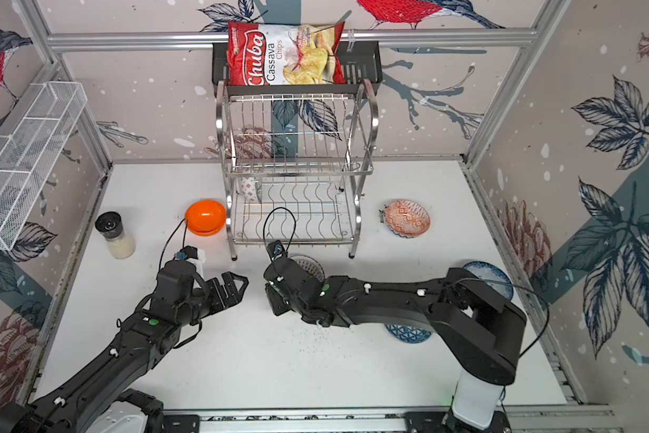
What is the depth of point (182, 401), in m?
0.80
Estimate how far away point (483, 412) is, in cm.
59.7
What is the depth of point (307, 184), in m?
1.12
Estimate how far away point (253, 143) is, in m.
1.26
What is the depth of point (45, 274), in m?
0.98
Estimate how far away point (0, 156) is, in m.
0.76
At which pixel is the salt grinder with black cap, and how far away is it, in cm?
(110, 226), 94.2 cm
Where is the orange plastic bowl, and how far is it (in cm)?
(205, 217), 105.7 cm
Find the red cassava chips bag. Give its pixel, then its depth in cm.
(259, 53), 90.5 cm
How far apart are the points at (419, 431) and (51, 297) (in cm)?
91.0
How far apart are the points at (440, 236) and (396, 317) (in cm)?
57.7
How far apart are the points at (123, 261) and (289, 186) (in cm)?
49.7
